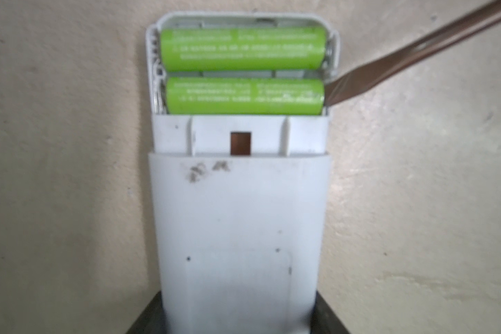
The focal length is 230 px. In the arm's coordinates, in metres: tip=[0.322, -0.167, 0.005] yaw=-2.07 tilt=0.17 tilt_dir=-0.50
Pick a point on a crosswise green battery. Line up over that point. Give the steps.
Crosswise green battery: pixel (238, 102)
Where the gripper would land: (234, 304)
Offset right in the image ~ 0.002 m
Offset up in the image ~ 0.074 m
Image right, in the arm's axes = (cos(yaw), sin(yaw)) = (cos(-2.07), sin(-2.07)) = (-0.479, -0.878)
Image up, in the arm's axes = (-sin(yaw), cos(yaw)) = (0.878, -0.479)
Move = offset right * image right + offset up * image up = 0.002 * (-0.479, -0.878) + 0.074 * (0.878, -0.479) = (0.064, -0.037) m
Goal = tip + move = (0.322, -0.167) + (0.064, -0.037) = (0.386, -0.204) m
Distance to move = sqrt(0.064**2 + (-0.037)**2) = 0.074 m
Lined up to begin with (within 0.02 m)? 0.074 >= 0.02, so no
